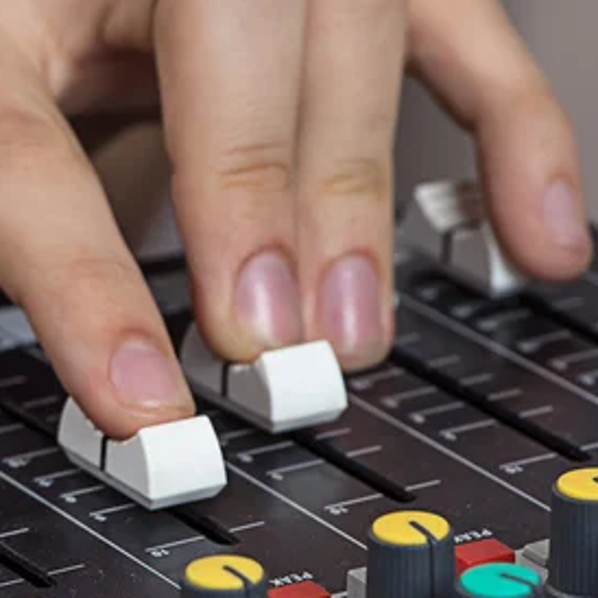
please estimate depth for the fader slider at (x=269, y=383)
around 0.452 metres
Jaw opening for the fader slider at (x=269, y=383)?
around 0.010 metres
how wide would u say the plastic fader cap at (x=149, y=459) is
around 0.010 metres
